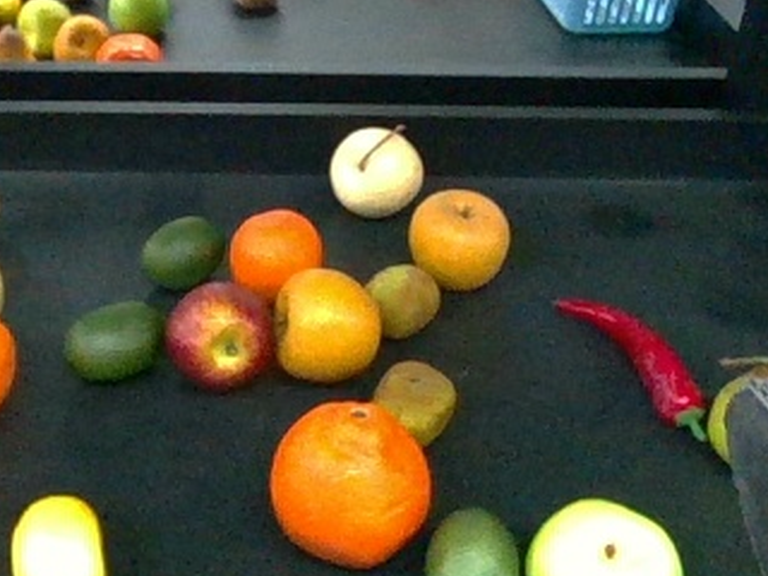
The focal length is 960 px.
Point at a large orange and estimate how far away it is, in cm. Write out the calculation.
Location: (349, 483)
Endpoints: (291, 426), (406, 541)
Size in pixels = √((406 - 291)² + (541 - 426)²) = 163 px
Real size ≈ 9.7 cm
Distance from the camera = focal length · real size / size in pixels = 960 · 9.7 / 163 = 57.1 cm
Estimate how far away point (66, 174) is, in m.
1.001
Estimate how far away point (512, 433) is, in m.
0.687
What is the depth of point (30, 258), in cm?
87.2
